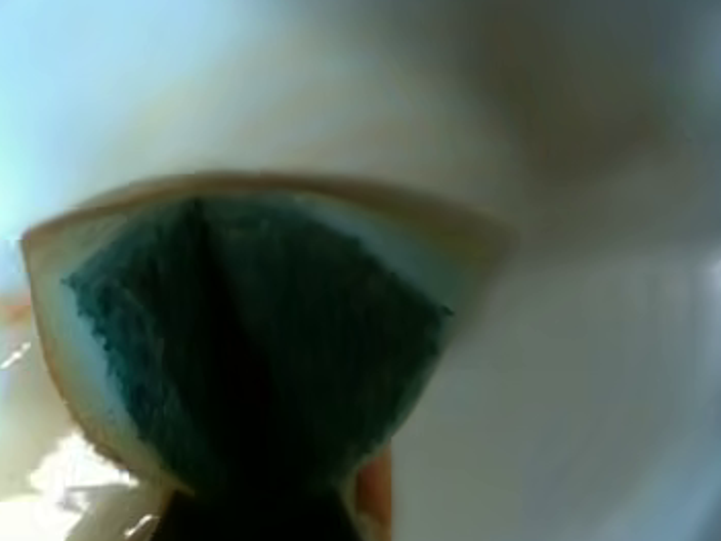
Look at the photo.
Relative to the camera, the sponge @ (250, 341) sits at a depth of 8 cm.
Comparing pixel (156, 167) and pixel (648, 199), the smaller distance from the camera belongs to pixel (156, 167).
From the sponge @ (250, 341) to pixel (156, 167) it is 3 cm.
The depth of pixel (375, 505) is 11 cm.
